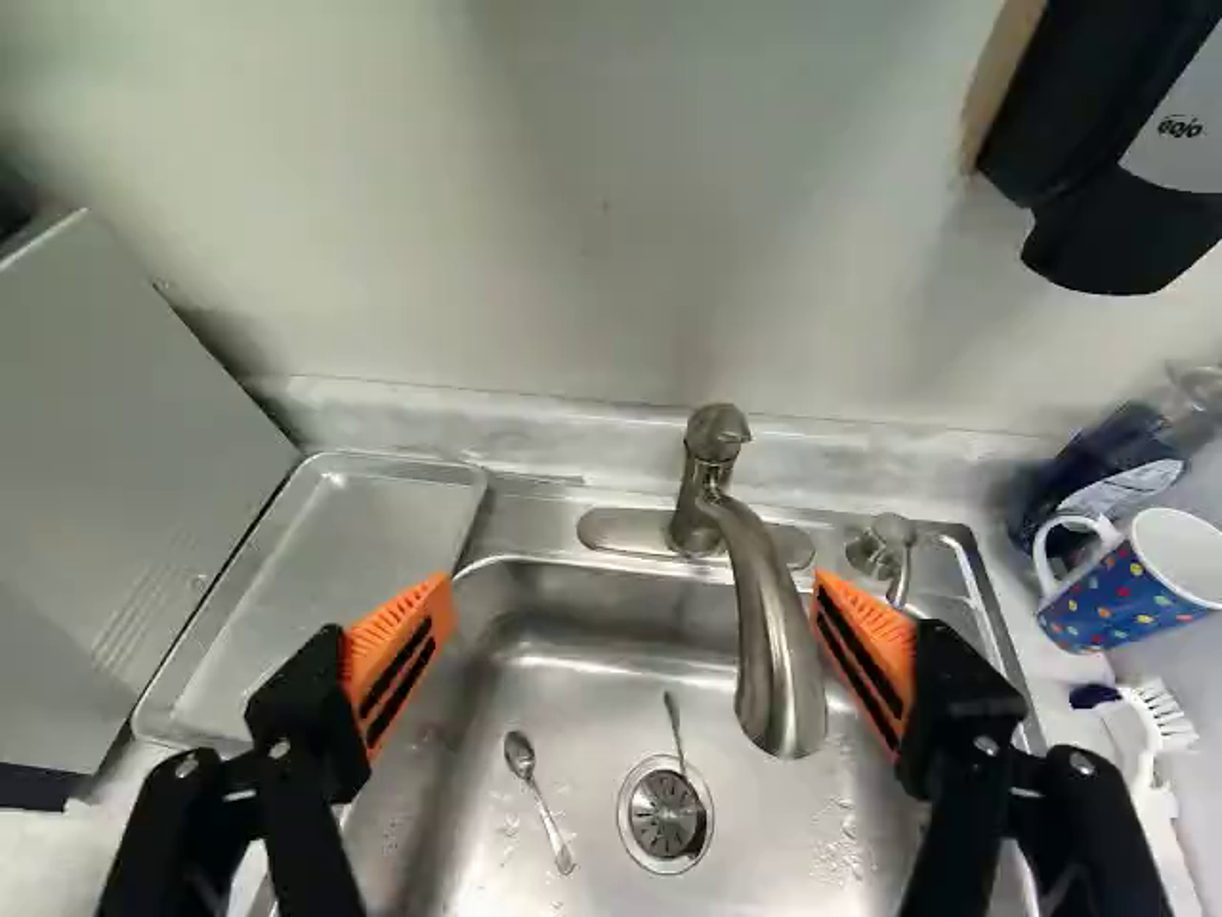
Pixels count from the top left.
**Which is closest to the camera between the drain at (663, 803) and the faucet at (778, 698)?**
faucet

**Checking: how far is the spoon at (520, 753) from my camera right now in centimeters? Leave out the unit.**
57.0

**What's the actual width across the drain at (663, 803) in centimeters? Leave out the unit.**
11.0

